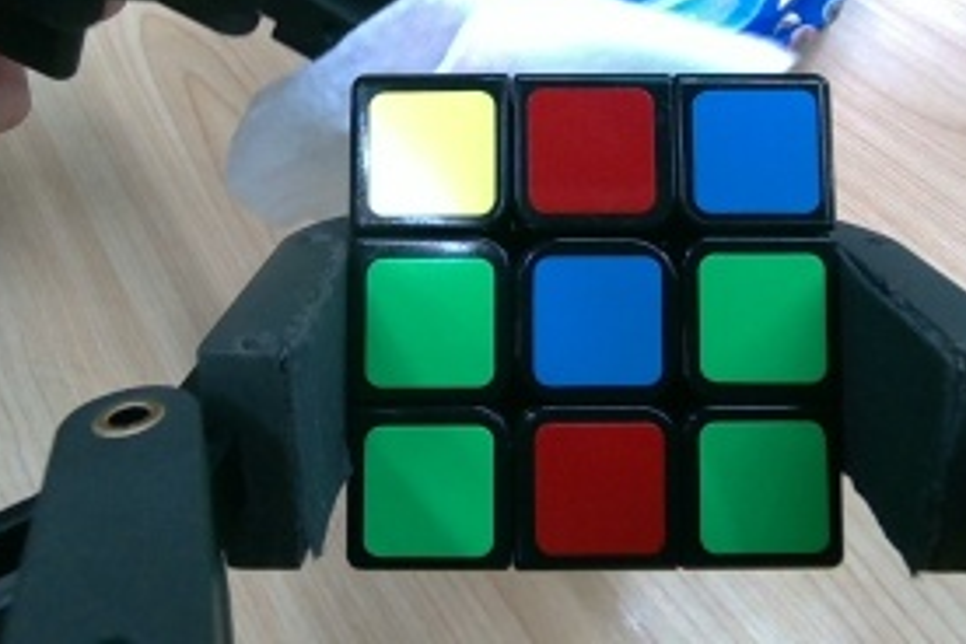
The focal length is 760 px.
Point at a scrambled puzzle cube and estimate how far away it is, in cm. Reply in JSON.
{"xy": [596, 362], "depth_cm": 8.4}
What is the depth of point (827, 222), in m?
0.087
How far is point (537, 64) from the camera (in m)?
0.123
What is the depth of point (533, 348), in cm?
8.5
